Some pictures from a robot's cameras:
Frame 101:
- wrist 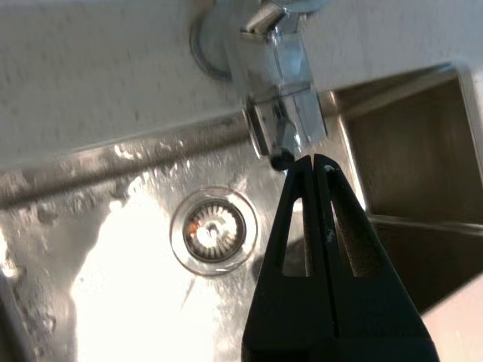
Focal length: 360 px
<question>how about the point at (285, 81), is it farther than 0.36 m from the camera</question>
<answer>No</answer>
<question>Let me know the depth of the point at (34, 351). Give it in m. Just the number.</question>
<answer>0.441</answer>
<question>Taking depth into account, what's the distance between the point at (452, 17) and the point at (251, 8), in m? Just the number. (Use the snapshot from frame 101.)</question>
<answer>0.258</answer>
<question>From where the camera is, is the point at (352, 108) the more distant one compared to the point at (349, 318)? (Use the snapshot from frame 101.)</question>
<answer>Yes</answer>
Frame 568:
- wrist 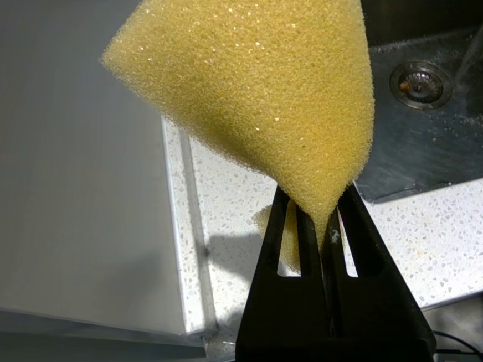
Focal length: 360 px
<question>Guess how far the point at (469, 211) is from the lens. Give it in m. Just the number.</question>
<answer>0.323</answer>
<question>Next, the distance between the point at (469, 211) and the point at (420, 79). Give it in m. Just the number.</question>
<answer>0.431</answer>
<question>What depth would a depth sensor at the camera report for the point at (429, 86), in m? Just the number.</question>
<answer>0.656</answer>
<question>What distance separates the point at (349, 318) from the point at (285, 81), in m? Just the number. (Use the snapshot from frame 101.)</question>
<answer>0.140</answer>
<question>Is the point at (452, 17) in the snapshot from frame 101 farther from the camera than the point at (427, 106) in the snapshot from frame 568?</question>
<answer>No</answer>
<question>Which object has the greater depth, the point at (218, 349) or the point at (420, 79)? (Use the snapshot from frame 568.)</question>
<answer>point at (420, 79)</answer>
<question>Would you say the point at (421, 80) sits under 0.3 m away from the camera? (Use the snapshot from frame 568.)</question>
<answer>No</answer>
